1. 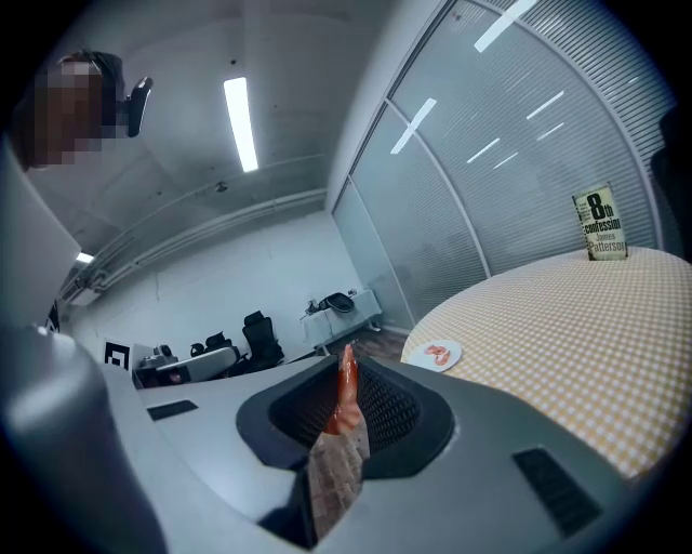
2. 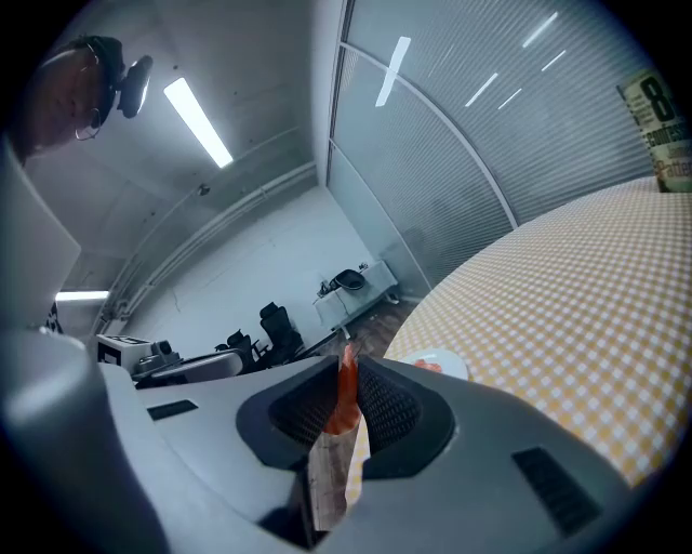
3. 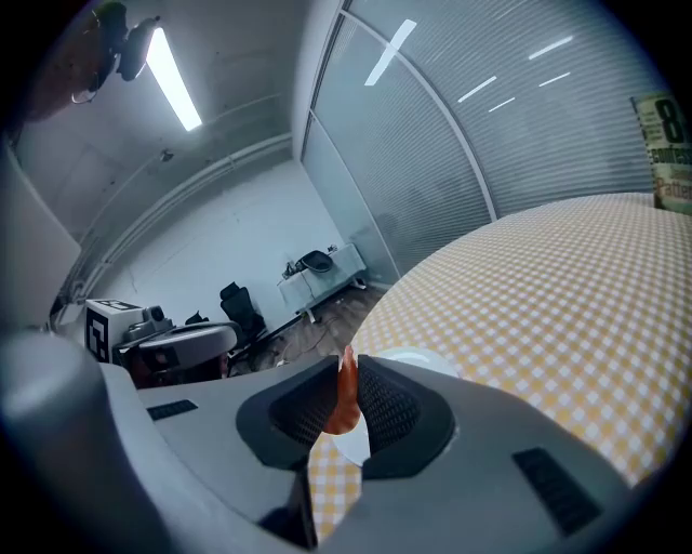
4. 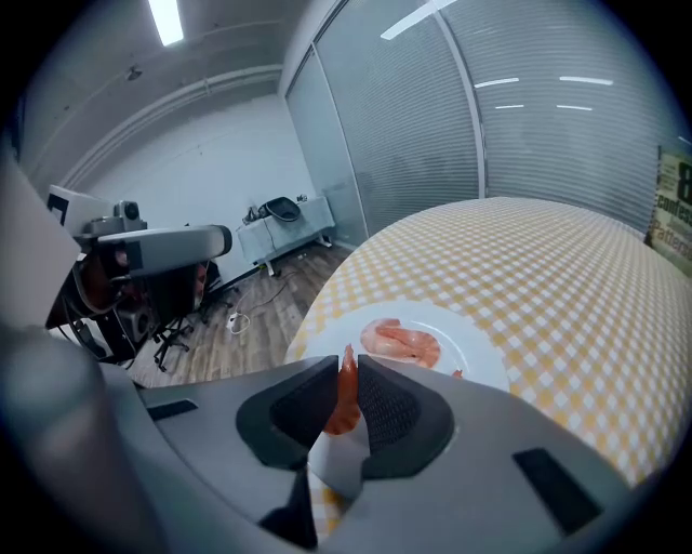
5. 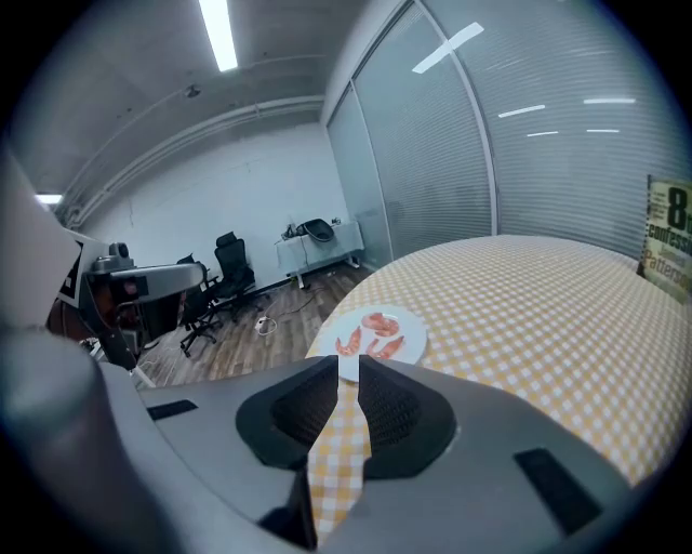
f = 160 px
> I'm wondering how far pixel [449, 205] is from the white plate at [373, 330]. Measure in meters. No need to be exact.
approx. 1.1 meters
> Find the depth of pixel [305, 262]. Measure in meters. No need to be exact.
approx. 2.3 meters
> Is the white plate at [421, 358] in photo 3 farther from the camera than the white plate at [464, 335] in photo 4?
yes
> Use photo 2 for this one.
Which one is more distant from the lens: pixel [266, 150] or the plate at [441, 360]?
pixel [266, 150]
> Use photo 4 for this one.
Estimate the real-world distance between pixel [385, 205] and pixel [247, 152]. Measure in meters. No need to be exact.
approx. 2.1 meters
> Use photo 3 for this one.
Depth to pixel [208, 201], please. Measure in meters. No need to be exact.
approx. 2.1 meters
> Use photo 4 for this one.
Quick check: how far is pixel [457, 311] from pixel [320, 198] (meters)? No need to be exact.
approx. 2.2 meters
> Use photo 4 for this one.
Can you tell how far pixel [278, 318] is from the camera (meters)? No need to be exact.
approx. 1.4 meters
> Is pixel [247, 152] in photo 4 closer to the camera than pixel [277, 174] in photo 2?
yes
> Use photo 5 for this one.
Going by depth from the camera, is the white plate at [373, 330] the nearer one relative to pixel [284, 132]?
yes
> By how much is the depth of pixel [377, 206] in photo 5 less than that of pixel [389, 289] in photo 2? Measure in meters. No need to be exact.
1.0 meters
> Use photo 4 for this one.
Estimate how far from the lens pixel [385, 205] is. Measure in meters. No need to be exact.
approx. 1.3 meters
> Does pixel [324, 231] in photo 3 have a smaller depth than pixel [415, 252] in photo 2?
no
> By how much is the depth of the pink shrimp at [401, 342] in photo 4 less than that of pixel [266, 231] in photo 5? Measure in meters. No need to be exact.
2.3 meters
